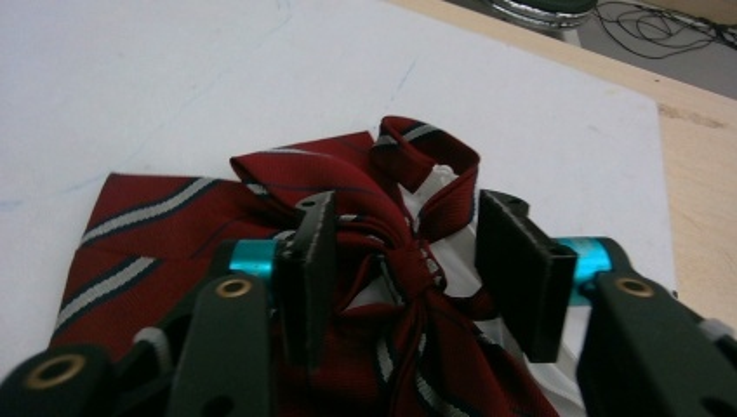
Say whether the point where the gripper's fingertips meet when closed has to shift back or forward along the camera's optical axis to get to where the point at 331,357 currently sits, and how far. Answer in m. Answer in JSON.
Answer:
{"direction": "back", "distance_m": 0.031}

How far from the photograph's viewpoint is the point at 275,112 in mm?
156

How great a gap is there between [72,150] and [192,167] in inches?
1.63

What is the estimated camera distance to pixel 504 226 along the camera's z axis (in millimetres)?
81

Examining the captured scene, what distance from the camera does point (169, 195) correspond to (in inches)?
4.63

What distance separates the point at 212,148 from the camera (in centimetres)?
14.0

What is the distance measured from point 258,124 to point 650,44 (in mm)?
2243

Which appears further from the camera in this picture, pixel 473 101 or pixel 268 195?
pixel 473 101

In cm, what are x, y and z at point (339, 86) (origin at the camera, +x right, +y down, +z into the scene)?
(-1.3, -5.6, 17.2)

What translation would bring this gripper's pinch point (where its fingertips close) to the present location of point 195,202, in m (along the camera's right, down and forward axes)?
(-0.062, -0.010, 0.004)

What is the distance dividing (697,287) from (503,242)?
122mm

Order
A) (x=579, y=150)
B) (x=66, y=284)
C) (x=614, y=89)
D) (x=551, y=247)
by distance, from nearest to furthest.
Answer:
(x=551, y=247)
(x=66, y=284)
(x=579, y=150)
(x=614, y=89)

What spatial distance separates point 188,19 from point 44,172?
0.103m

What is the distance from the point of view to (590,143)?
0.172 meters

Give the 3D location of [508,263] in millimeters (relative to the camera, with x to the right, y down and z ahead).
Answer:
(30, 11, 79)

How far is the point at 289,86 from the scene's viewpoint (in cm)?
16.7

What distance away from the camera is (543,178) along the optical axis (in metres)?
0.155

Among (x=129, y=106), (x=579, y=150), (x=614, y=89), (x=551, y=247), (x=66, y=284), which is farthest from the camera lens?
(x=614, y=89)

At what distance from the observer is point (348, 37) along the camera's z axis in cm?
19.6

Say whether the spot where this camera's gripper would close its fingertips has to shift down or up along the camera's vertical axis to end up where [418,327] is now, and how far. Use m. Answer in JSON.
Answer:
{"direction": "down", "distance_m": 0.021}

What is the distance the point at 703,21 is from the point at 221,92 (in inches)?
107.81

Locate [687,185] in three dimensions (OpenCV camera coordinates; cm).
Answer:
(15.8, -1.2, 18.5)

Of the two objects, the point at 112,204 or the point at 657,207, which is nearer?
the point at 112,204

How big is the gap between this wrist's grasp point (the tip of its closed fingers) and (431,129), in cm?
4.3

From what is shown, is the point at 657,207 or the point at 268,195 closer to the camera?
the point at 268,195

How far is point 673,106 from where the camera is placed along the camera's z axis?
0.757 ft

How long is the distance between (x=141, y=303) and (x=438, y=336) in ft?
0.230
